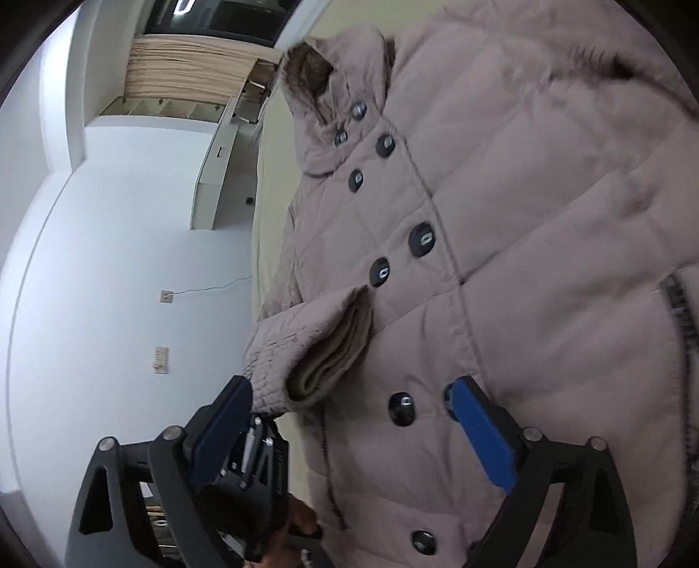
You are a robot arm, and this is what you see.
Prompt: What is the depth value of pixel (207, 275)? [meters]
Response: 1.636

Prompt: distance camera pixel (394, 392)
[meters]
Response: 0.168

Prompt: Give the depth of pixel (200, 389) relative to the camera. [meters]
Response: 1.367

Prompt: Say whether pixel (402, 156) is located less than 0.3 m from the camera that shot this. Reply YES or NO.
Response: YES

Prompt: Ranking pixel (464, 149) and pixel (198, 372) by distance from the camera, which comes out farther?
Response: pixel (198, 372)

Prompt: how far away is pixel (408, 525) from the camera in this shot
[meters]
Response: 0.139

